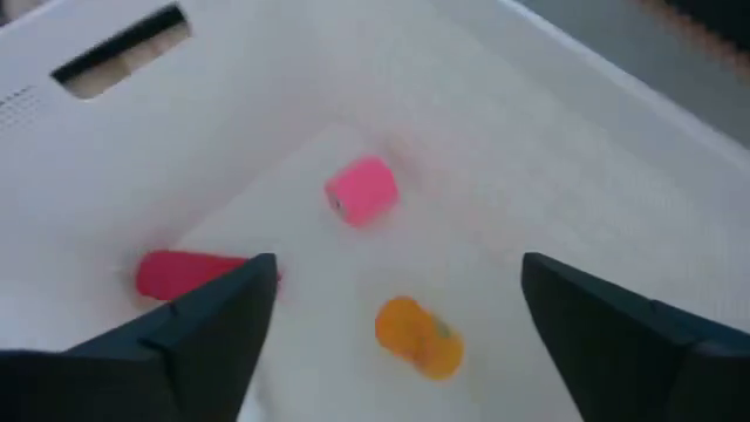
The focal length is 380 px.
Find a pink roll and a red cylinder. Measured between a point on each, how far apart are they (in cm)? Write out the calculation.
Pink roll: pixel (361, 191), depth ~ 33.8 cm
Red cylinder: pixel (182, 273), depth ~ 33.4 cm
Gap across the image ~ 17.3 cm
Depth gap = 33.8 - 33.4 = 0.4 cm
Total distance = sqrt(gap across the image**2 + depth gap**2) = sqrt(17.3**2 + 0.4**2) = 17.3 cm
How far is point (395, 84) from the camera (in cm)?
29.8
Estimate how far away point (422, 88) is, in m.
0.275
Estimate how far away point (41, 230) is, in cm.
25.3
